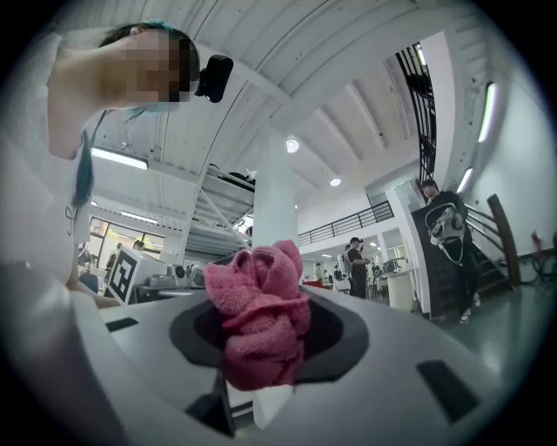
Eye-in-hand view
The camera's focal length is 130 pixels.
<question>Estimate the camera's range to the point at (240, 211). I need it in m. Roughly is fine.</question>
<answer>Around 1.4 metres.</answer>
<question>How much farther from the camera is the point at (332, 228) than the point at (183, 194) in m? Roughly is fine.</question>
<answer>Around 3.9 metres.</answer>
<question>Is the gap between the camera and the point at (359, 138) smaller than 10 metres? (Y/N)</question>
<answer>Y.</answer>
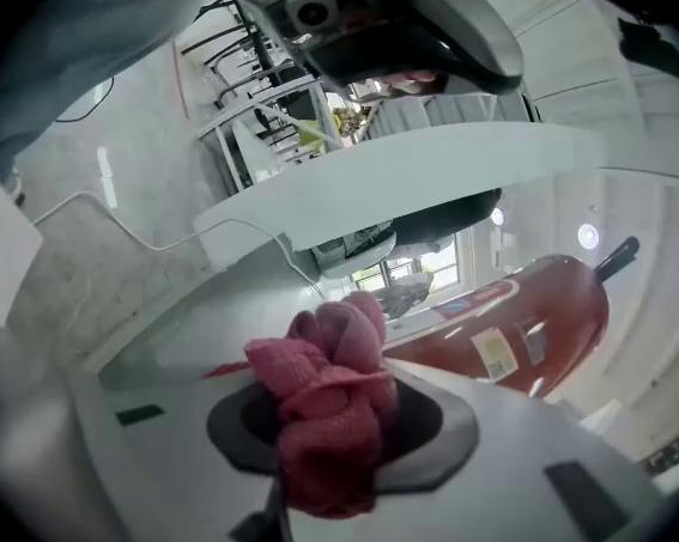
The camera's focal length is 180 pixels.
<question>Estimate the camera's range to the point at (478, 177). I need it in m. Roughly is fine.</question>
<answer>Around 0.5 metres.</answer>
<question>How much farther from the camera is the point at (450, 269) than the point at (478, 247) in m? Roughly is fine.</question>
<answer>Around 1.1 metres.</answer>
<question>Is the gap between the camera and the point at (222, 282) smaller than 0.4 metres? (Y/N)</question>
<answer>Y.</answer>
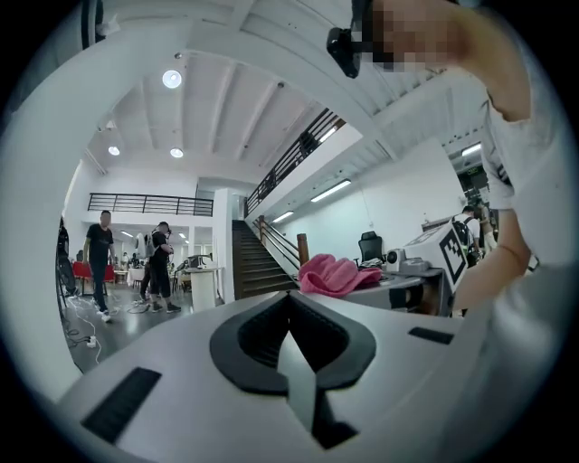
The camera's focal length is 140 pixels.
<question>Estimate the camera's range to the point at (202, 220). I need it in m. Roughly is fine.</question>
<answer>Around 5.3 metres.</answer>
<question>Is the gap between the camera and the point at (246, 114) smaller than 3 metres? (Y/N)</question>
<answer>N.</answer>
